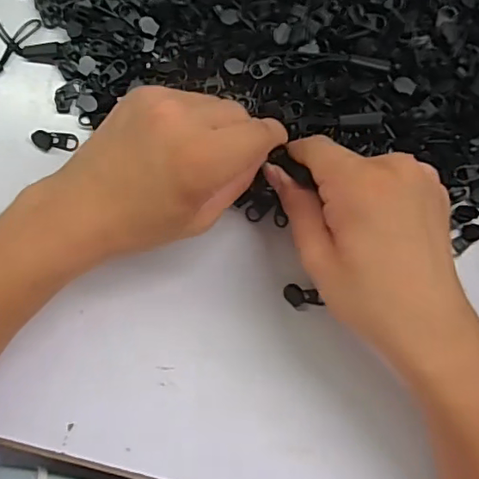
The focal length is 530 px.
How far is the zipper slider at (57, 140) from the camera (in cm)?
33.4
